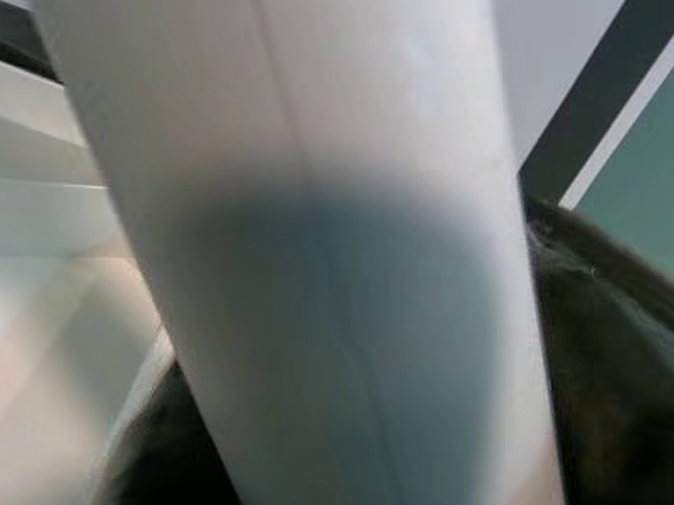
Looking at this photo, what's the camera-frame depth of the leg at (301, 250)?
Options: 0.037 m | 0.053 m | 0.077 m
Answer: 0.053 m
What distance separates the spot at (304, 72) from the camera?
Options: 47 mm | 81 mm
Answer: 47 mm
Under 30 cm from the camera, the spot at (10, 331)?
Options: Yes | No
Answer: Yes
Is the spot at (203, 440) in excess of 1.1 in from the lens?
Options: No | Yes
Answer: Yes
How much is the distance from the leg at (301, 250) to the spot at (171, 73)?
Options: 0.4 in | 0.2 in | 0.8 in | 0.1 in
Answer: 0.8 in
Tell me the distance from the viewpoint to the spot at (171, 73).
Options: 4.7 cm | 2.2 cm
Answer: 4.7 cm
